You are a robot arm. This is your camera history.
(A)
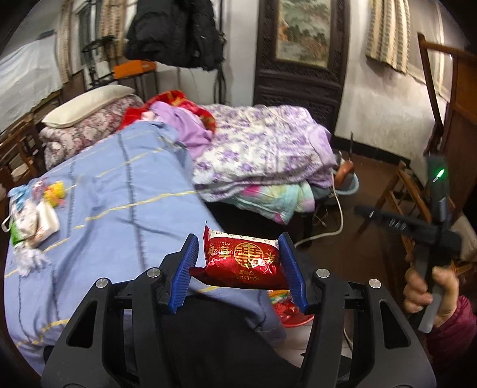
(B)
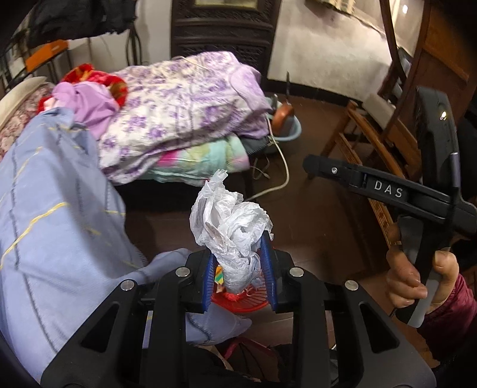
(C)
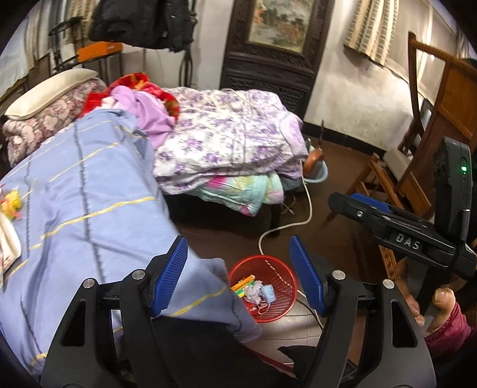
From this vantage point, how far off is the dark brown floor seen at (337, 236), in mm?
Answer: around 842 mm
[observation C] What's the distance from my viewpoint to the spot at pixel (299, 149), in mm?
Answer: around 507 mm
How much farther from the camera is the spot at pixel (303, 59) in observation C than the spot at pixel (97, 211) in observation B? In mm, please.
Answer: 632 mm
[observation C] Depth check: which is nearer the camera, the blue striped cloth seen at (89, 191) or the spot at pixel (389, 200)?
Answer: the blue striped cloth seen at (89, 191)
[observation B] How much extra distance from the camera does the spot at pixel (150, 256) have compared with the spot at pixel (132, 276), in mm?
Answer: around 434 mm
